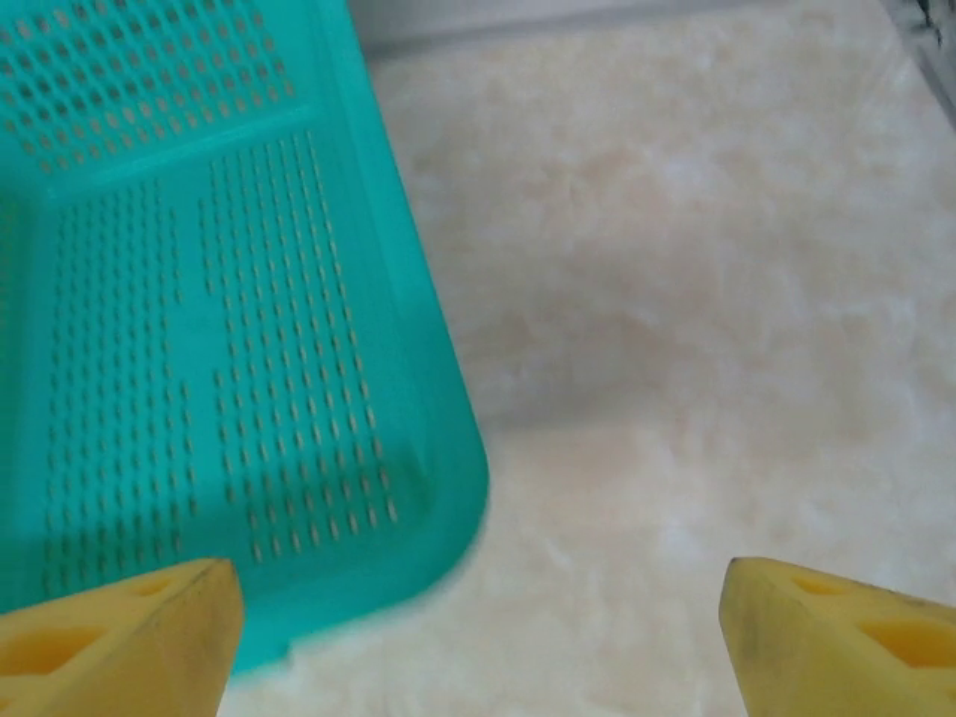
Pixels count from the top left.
Compared with the jaws, is the teal basket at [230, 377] on the left or the right? Answer in JSON.
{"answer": "left"}
How much does the wrist need to advance for the fingertips to be even with the teal basket? [millimeters] No need to be exact. Answer in JSON.
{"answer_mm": 197}
